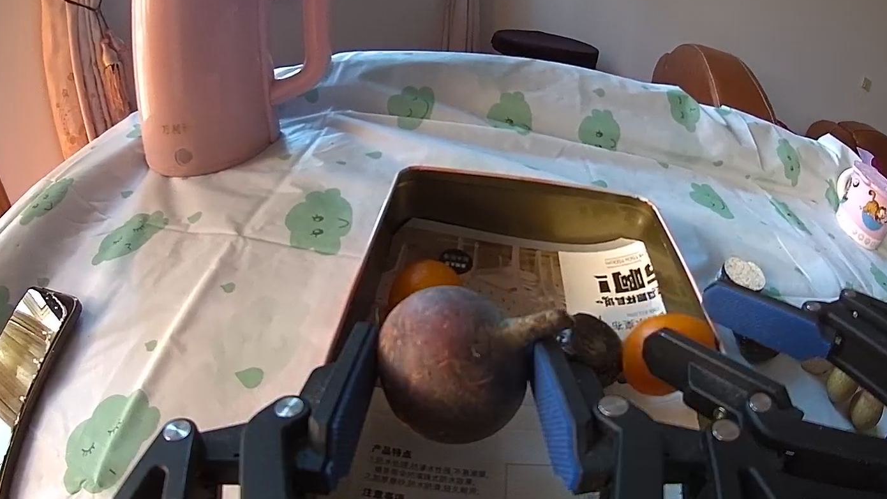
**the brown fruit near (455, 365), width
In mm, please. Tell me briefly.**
The real width of the brown fruit near (455, 365) is roughly 42 mm.

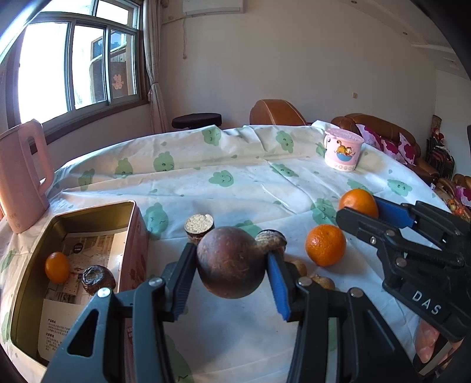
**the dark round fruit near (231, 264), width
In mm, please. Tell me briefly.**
The real width of the dark round fruit near (231, 264) is roughly 40 mm.

